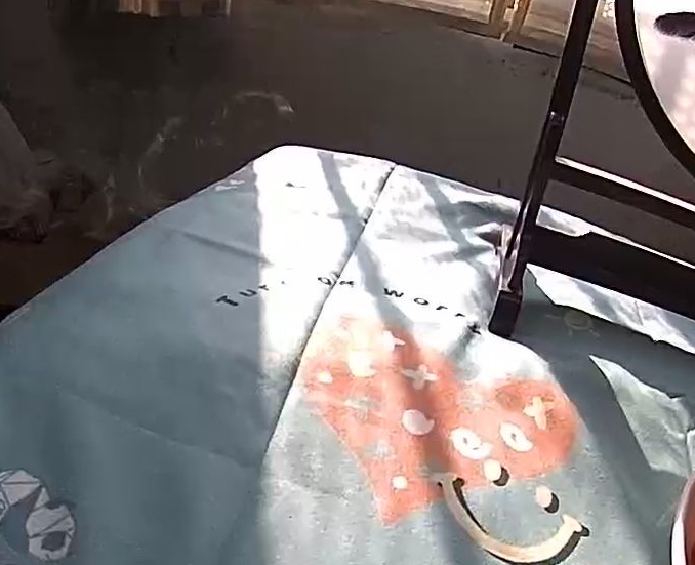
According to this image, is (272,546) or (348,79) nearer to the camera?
(272,546)

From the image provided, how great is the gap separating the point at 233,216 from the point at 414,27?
0.678 meters

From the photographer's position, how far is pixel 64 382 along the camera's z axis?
276mm

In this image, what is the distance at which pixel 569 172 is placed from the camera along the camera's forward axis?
443 millimetres

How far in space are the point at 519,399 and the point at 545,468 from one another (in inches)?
2.07

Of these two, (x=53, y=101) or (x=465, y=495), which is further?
(x=53, y=101)

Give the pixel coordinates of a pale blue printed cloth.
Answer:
(199, 463)

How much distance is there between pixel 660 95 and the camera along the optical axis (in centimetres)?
42.4

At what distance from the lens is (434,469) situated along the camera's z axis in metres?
0.284

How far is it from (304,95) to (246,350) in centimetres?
84.5

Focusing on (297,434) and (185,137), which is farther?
(185,137)

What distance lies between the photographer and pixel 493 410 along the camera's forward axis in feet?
1.092

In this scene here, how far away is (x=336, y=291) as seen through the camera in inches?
15.81

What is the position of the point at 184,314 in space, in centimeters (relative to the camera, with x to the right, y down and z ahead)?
(-9.0, 1.6, 34.0)

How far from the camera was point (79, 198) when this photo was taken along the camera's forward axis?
3.616 ft

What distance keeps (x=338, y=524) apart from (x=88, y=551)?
0.335 feet

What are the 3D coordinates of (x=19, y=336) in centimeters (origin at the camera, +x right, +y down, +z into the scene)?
(-17.2, 2.4, 30.1)

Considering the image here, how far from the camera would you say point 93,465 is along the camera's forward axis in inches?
9.47
